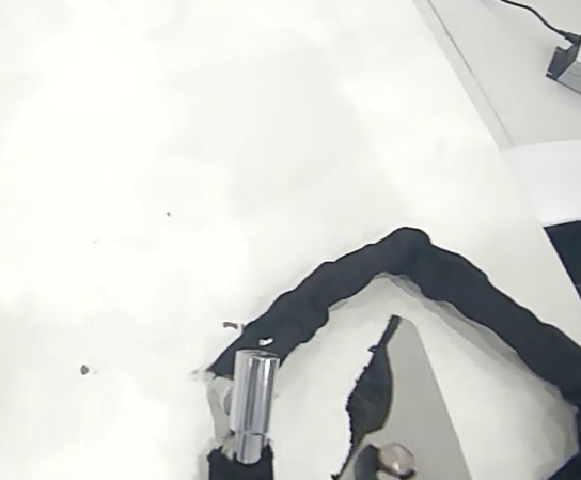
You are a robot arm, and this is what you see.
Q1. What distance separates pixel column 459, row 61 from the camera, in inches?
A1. 57.4 in.

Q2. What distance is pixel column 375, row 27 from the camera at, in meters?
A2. 0.434 m.

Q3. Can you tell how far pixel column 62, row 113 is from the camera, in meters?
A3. 0.315 m.

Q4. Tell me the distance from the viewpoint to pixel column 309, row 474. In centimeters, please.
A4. 24.9 cm.

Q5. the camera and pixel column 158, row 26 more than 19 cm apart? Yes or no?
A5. Yes.

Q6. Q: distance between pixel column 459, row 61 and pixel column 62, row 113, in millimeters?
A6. 1309 mm.

